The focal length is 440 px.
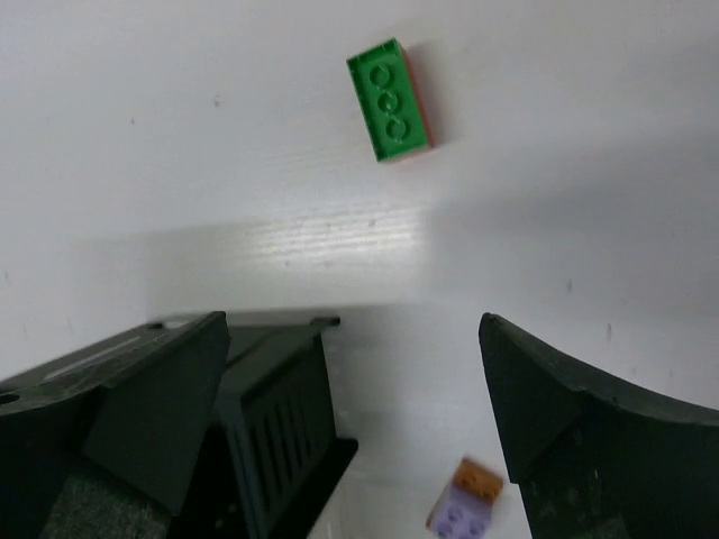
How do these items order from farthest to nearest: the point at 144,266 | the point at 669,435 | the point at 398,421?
the point at 144,266, the point at 398,421, the point at 669,435

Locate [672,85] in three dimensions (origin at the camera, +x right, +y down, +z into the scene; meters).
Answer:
(0.169, -0.101, 0.243)

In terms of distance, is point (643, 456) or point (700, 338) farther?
point (700, 338)

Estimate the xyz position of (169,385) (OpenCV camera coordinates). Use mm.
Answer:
(-49, 29, 106)

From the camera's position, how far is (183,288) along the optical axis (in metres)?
0.369

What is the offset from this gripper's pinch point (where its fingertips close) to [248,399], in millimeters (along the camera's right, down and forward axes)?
(-54, 46, 67)

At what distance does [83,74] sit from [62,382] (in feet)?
1.236

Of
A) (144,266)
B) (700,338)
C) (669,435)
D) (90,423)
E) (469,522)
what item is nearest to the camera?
(669,435)

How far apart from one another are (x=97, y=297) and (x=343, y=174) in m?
0.265

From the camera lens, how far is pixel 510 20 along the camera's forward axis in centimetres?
26.2

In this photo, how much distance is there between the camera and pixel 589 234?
0.268m

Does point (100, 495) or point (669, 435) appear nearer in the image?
point (669, 435)

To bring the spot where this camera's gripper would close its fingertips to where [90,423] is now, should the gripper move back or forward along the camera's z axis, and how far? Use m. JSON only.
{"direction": "back", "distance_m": 0.072}

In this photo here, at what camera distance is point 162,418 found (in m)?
0.103

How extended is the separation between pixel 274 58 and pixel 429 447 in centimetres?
30.3

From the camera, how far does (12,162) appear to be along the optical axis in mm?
404

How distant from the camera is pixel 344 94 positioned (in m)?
0.300

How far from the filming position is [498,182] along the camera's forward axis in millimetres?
280

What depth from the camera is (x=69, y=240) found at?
0.399 meters

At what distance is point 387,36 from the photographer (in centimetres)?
28.6

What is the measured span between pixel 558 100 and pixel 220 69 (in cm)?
23.7

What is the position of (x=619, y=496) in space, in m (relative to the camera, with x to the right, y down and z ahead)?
(0.038, 0.035, 0.066)

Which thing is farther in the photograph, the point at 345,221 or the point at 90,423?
the point at 345,221

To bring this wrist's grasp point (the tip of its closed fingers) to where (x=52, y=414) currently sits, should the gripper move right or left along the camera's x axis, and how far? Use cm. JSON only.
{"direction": "left", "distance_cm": 4.4}

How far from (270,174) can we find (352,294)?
0.108 m

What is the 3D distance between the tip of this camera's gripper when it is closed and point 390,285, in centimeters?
16.6

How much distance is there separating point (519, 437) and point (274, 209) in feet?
0.857
